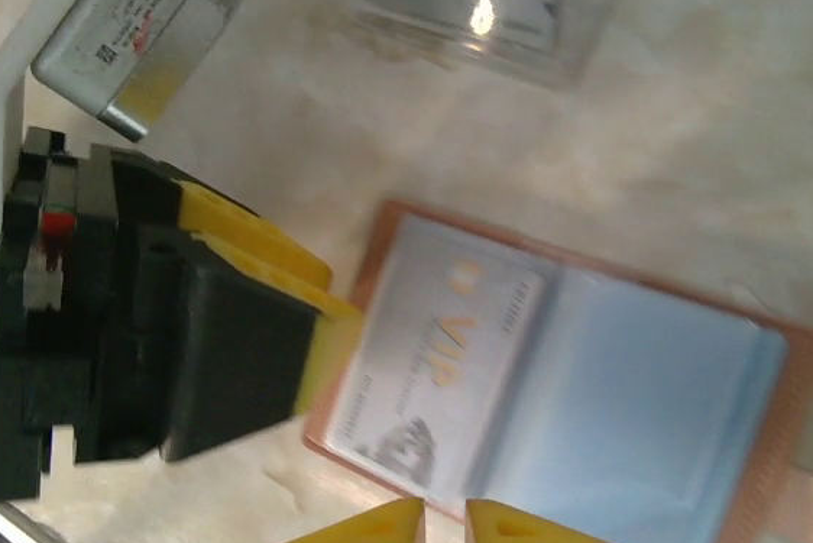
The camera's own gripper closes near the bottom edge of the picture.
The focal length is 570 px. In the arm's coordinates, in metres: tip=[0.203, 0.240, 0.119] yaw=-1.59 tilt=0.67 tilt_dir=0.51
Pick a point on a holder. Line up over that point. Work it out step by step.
Holder: pixel (472, 9)
Where the gripper would land: (559, 451)
Gap right in the image: about -0.026 m
Gap up in the image: about 0.159 m
Image right, in the arm's axes = (cos(yaw), sin(yaw)) = (cos(-1.59), sin(-1.59)) = (-0.019, -1.000)
Image up, in the arm's axes = (-sin(yaw), cos(yaw)) = (1.000, -0.019)
Move = gap right * image right + gap up * image up = -0.026 * (-0.019, -1.000) + 0.159 * (1.000, -0.019) = (0.159, 0.023) m
New position = tip + move = (0.203, 0.240) + (0.159, 0.023) = (0.362, 0.263) m
Distance to move = sqrt(0.159^2 + 0.023^2) = 0.161 m
Lined up already (within 0.02 m)? 0.161 >= 0.02, so no
